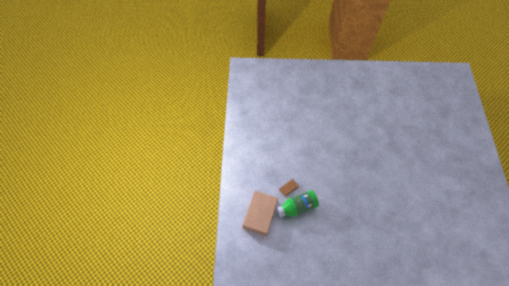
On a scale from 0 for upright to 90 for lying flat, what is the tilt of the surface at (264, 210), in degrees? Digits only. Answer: 90
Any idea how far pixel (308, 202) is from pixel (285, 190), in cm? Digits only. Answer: 9.0
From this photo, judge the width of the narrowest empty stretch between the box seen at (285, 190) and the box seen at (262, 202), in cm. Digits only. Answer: 2.7
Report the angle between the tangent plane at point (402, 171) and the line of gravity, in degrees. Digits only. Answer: 90
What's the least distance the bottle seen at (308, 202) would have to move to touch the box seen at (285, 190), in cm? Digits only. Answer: 2.0
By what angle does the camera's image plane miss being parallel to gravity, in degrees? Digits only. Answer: 62
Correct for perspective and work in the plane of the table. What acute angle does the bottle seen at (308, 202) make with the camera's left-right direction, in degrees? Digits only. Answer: 22
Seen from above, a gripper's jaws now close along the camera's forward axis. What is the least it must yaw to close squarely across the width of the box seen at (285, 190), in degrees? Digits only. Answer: 36
